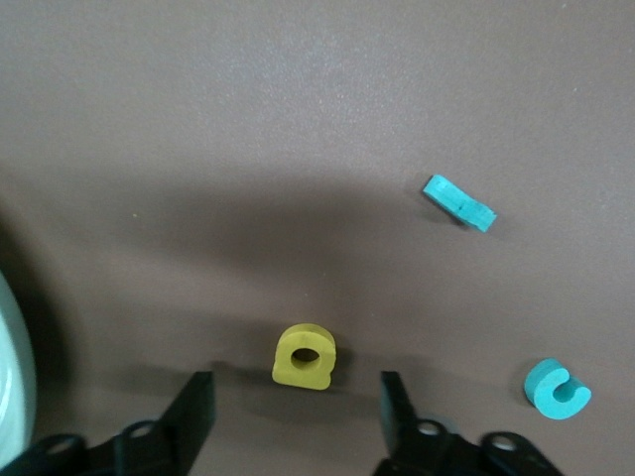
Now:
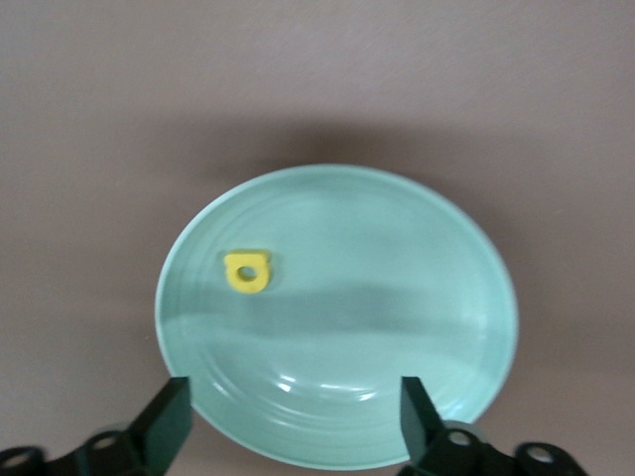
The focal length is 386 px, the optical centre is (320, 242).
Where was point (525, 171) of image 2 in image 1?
[81, 154]
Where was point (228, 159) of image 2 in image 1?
out of view
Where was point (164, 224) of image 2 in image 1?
out of view
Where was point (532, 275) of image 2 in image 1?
[115, 307]
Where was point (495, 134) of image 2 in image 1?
[32, 96]
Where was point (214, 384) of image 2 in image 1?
out of view
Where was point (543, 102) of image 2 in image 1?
[91, 61]
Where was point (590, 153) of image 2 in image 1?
[164, 141]
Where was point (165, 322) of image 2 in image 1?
out of view
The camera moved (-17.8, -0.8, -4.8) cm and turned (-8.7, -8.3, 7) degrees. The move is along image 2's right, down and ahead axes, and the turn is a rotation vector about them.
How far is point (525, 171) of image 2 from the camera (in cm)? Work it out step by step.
Match in image 1: (81, 154)
Lens distortion: small
Corrected for the turn = (81, 154) rotated by (8.7, 8.3, -7) degrees = (133, 125)
Disparity in x = 133 - 525 = -392 px
Pixels from centre = 133 - 320 = -187 px
Depth = (focal length * move right - pixels from centre * move ahead) / disparity = (386 * (-17.8) - (-187) * (-4.8)) / (-392) = (-6870.8 - 897.6) / (-392) = -7768.4 / (-392) = 19.8 cm
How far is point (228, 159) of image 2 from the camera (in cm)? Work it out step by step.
Match in image 1: out of view, so can't triangulate
Depth by eye ~ 20.5 cm
